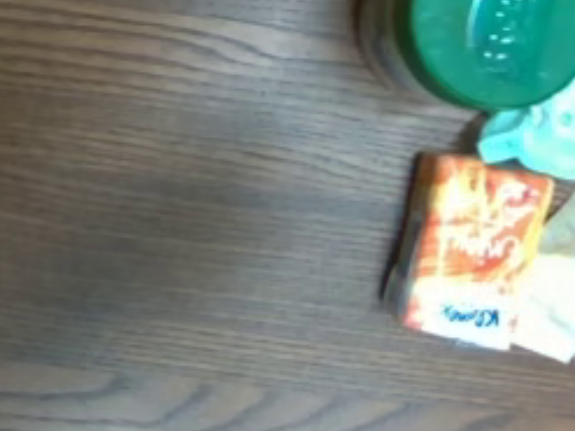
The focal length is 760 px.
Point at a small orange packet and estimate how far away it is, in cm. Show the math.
Position in the image: (476, 215)
Edge pixels: (444, 337), (488, 168)
Size in pixels = √((488 - 444)² + (337 - 168)²) = 175 px
Real size ≈ 7.5 cm
Depth = focal length × real size / size in pixels = 760 × 7.5 / 175 = 32.6 cm
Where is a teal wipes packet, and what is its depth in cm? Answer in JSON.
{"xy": [573, 136], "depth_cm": 30.5}
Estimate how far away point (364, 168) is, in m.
0.34
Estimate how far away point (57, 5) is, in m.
0.32
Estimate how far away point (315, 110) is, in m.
0.33
